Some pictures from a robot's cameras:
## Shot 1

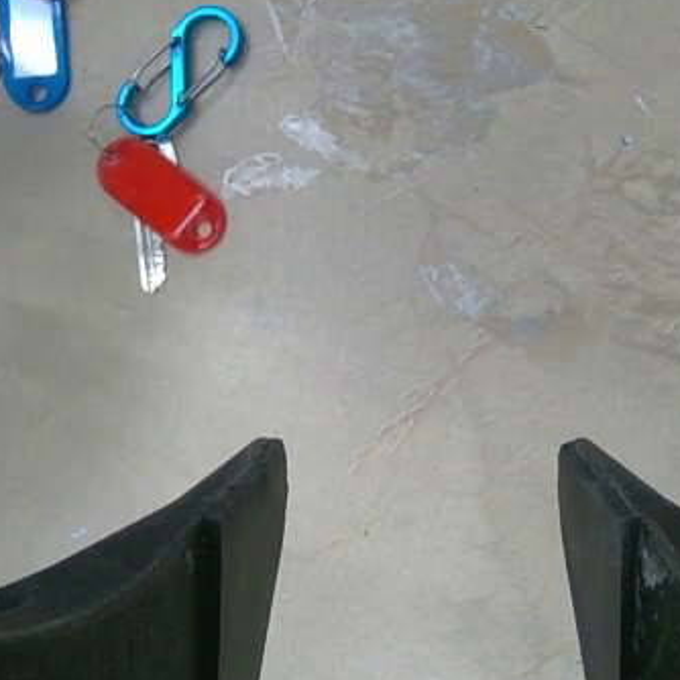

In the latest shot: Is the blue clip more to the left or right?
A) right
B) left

B

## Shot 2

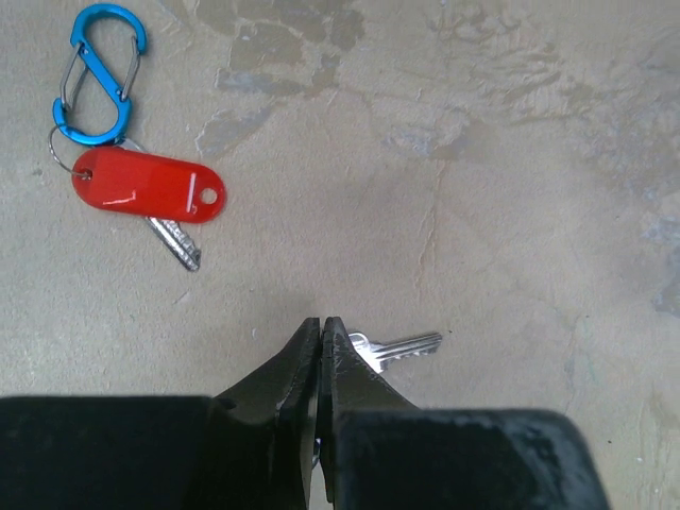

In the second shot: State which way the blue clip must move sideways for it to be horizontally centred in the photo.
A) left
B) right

B

